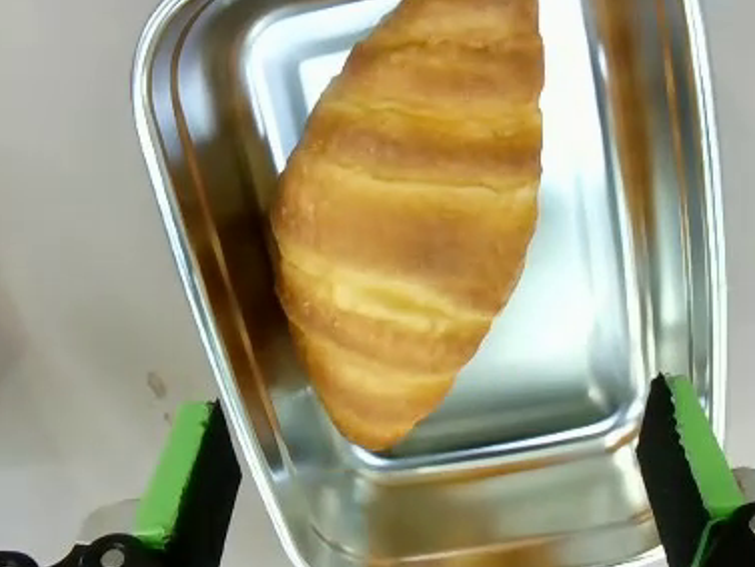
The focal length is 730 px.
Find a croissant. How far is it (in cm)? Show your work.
Position in the image: (413, 195)
Opposite edges: (305, 129), (530, 245)
Span in the image = sqrt((530 - 305)**2 + (245 - 129)**2) = 253 px
Actual span ~ 6.4 cm
Depth = focal length * actual span / span in the image = 730 * 6.4 / 253 = 18.5 cm
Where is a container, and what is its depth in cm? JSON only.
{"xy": [685, 125], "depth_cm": 16.2}
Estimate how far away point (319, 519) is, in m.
0.216
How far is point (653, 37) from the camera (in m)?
0.170
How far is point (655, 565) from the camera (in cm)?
26.3
